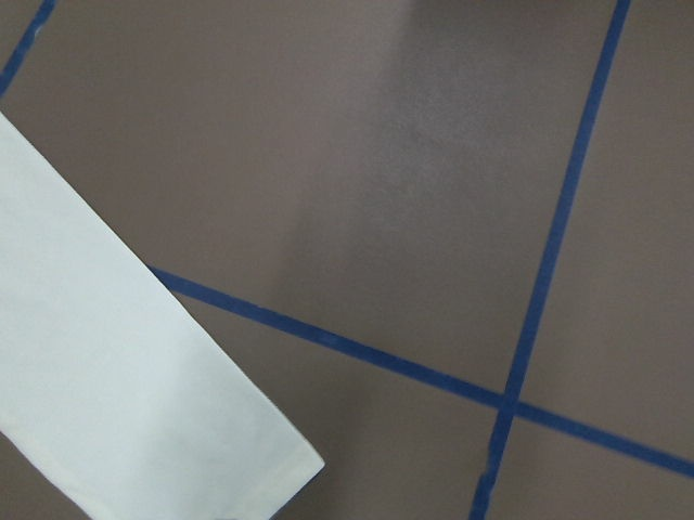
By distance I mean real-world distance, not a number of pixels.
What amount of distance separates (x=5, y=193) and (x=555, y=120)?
38.5 centimetres

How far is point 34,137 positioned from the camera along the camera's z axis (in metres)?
0.35

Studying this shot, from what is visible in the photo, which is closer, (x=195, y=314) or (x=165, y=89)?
(x=195, y=314)

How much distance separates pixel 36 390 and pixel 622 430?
37.0 centimetres

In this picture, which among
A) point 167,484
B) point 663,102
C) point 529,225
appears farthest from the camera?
point 663,102

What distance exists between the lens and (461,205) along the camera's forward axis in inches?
13.59

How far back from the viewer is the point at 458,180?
349mm

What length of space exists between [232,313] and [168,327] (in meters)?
0.04

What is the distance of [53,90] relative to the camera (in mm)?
354

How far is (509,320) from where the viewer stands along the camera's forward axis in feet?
1.08

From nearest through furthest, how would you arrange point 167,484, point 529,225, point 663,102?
1. point 167,484
2. point 529,225
3. point 663,102

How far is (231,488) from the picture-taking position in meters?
0.30

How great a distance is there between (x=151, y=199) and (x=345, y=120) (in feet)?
0.47

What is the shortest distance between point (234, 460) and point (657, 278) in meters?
0.30

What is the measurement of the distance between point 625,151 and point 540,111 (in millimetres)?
66

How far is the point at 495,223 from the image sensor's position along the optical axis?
343 mm

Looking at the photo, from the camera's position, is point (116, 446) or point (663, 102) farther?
point (663, 102)

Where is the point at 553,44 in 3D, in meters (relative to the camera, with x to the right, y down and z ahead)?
(0.153, -0.160, 0.374)

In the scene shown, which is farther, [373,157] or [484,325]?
[373,157]

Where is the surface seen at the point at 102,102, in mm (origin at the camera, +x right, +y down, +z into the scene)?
(-173, -110, 353)

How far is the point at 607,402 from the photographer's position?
32.1cm

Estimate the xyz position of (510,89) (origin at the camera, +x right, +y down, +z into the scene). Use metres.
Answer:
(0.118, -0.123, 0.365)

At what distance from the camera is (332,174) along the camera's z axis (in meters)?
0.35
